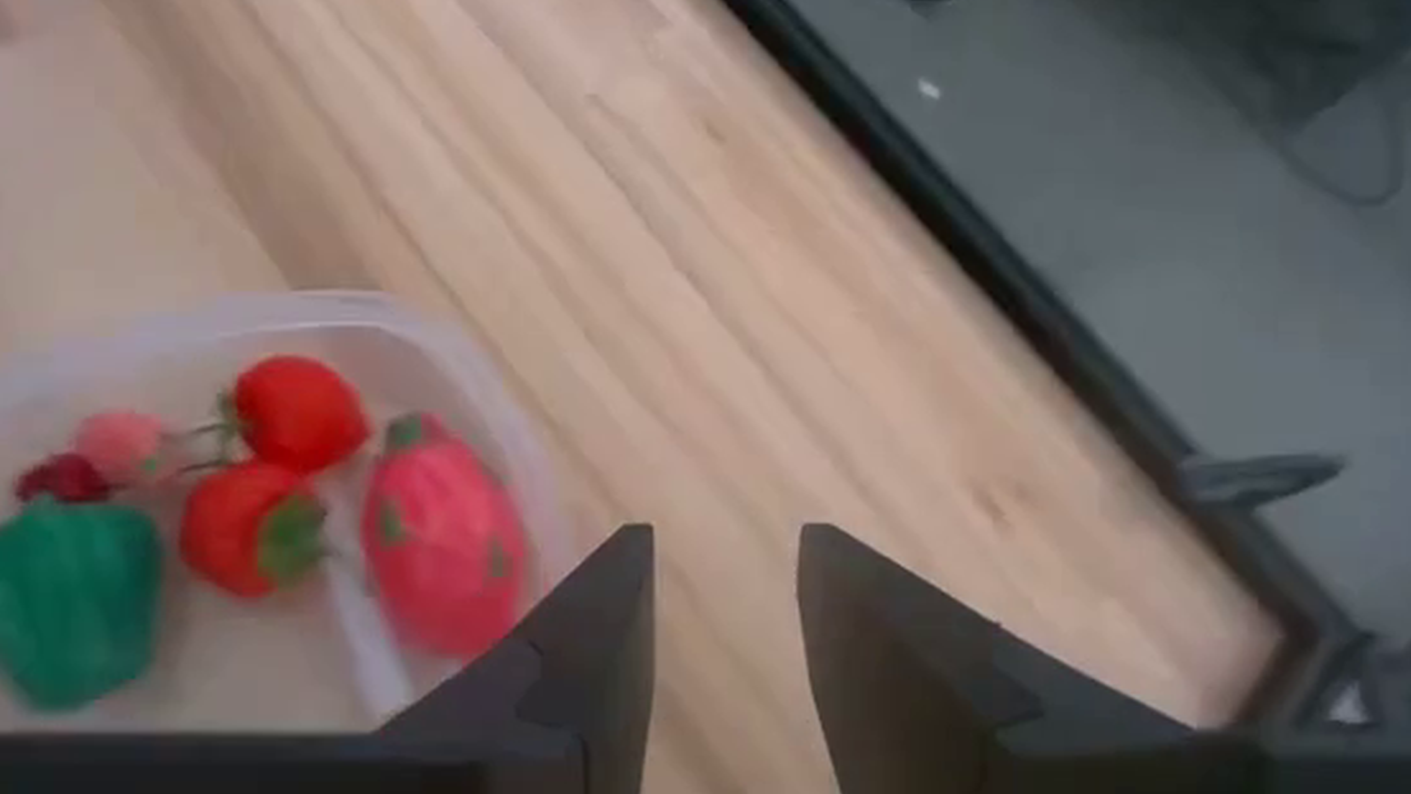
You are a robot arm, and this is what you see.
A grasp on the large red strawberry requires a jaw opening of about 4.8 cm.
In real life, the large red strawberry is about 7.2 cm long.
